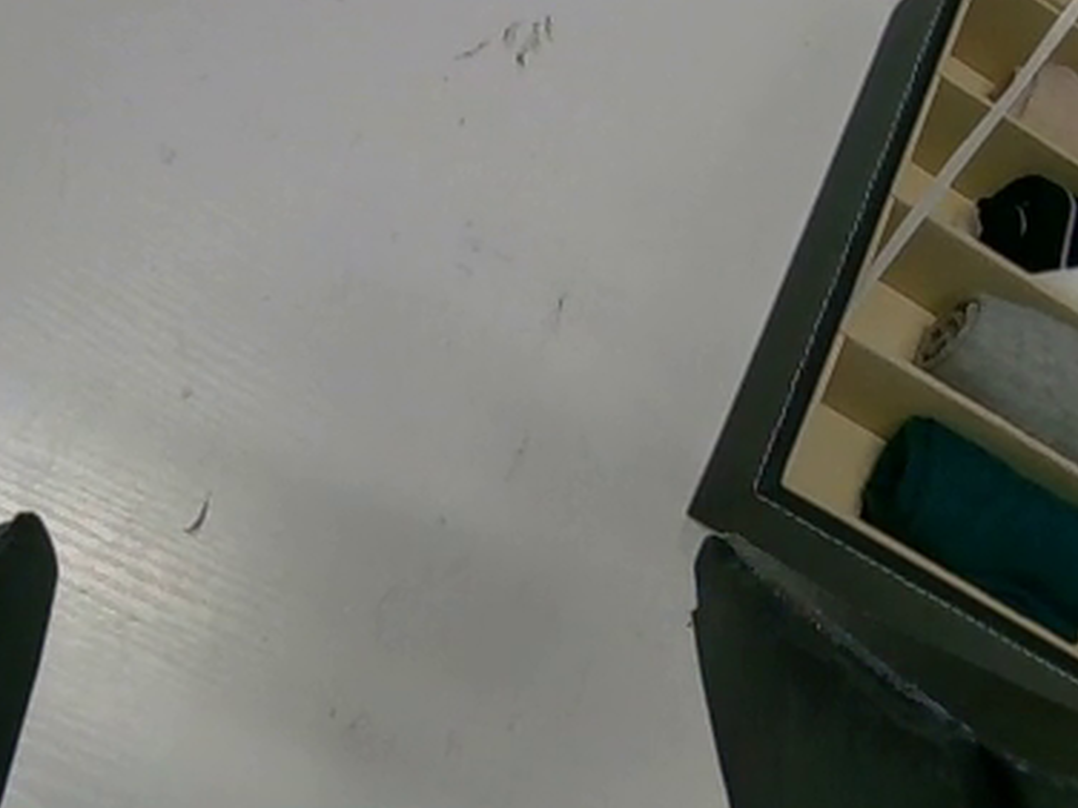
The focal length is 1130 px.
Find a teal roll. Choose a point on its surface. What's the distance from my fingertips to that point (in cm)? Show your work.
Where the fingertips would meet: at (369, 556), depth ≈ 14.9 cm
Teal roll: at (1053, 560), depth ≈ 36.9 cm
Forward = object depth − fingertip depth = 36.9 − 14.9 = 22.0 cm
Right of the fingertips ≈ 21.8 cm
Down from the fingertips ≈ 2.8 cm
Distance = √(forward² + right² + down²) = √(22.0² + 21.8² + 2.8²) = 31.1 cm
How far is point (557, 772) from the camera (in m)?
0.356
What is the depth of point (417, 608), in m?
0.356
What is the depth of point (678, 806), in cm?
36.3
